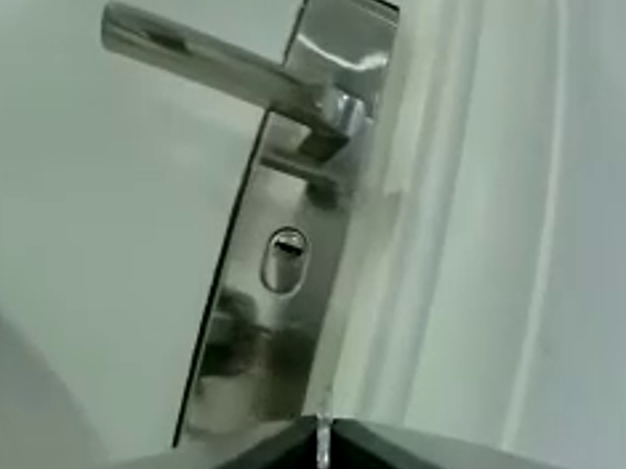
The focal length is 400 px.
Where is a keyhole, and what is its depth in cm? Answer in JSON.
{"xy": [289, 262], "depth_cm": 22.9}
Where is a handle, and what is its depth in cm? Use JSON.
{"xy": [219, 59], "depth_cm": 17.1}
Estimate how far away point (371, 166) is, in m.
0.249
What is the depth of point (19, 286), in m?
0.192
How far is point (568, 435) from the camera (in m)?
0.245
